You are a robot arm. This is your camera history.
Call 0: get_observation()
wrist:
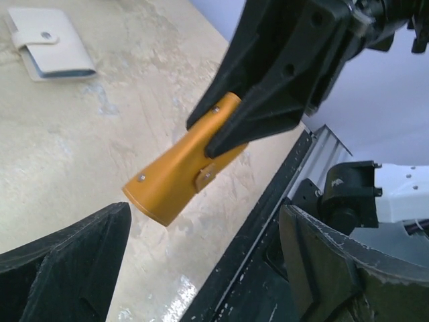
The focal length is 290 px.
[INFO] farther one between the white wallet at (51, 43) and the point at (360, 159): the point at (360, 159)
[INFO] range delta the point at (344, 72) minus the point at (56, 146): 0.260 metres
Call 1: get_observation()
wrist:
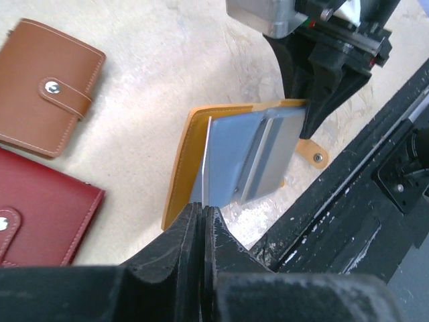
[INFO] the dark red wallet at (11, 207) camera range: 0.209 metres
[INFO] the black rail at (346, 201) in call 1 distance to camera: 0.345 metres
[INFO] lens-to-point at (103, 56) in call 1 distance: 0.261 metres
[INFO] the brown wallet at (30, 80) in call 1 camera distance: 0.235 metres
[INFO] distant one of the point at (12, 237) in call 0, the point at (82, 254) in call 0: the point at (12, 237) in call 0
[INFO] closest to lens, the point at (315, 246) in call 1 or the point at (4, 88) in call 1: the point at (4, 88) in call 1
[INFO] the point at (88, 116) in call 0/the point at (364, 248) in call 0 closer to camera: the point at (364, 248) in call 0
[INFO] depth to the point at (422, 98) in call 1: 0.449 metres
